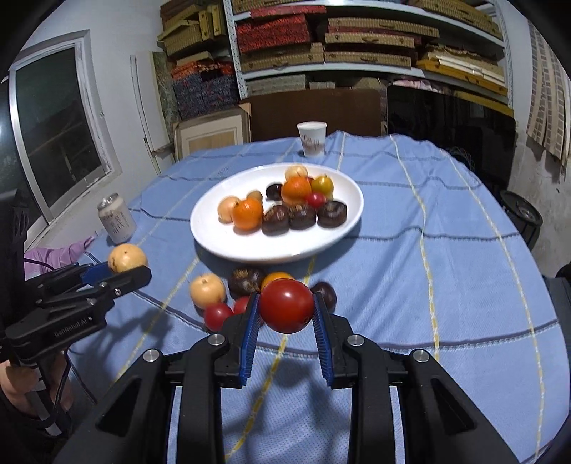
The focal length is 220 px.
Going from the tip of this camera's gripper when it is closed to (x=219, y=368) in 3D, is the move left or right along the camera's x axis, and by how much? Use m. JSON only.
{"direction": "left", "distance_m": 0.023}

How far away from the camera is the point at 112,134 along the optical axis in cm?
93.9

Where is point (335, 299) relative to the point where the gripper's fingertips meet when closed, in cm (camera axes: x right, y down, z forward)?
(4.5, 1.8, 7.2)

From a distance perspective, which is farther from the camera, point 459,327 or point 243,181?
point 243,181

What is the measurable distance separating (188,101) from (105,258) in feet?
5.167

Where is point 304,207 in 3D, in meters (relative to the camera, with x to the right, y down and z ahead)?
(0.024, -0.048, 0.295)

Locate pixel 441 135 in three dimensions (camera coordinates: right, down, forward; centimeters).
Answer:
(97.7, -68.5, 101.1)

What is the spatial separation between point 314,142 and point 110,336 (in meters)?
0.554

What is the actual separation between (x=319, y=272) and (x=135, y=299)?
0.824 feet

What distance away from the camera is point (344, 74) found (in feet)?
3.423

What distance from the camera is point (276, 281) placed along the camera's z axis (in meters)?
0.116

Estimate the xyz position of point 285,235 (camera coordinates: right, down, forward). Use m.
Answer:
(-0.002, -0.011, 0.293)

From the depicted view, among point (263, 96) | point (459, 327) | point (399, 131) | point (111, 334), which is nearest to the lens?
point (459, 327)

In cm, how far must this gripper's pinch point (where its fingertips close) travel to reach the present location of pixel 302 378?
8.4

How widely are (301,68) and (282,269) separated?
52.56 inches

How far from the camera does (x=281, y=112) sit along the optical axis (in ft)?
3.984

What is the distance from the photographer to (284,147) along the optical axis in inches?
23.83

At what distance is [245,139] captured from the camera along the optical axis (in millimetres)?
1303

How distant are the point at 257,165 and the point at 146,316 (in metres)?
0.435

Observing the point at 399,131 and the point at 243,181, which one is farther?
the point at 399,131

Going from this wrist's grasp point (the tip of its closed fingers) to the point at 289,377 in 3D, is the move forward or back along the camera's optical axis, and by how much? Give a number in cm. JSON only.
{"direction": "forward", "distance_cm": 3.3}

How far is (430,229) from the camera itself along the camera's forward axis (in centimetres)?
27.2

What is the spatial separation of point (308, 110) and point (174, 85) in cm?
111.6

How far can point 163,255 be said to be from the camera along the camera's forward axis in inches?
12.11

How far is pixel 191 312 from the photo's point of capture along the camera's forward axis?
22.4 cm

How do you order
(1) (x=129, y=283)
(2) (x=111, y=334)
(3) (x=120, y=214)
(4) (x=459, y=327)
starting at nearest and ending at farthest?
(1) (x=129, y=283)
(4) (x=459, y=327)
(2) (x=111, y=334)
(3) (x=120, y=214)
